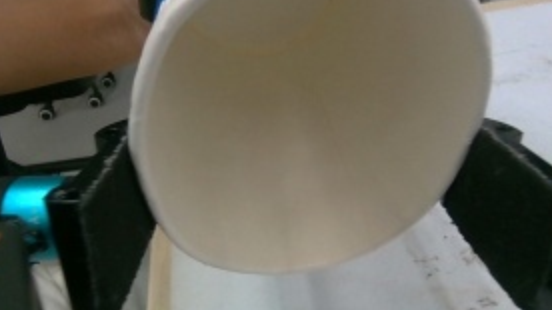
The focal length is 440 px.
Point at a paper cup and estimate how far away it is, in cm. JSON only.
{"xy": [311, 93], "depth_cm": 14.2}
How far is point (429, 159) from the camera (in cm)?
10.2
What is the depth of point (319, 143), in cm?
13.2
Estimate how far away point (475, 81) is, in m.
0.090
